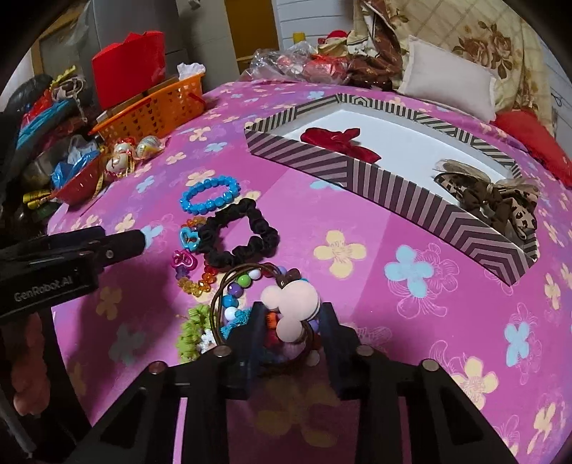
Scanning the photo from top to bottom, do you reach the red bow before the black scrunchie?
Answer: yes
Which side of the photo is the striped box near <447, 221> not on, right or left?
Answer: left
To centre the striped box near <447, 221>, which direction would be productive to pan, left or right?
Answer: right
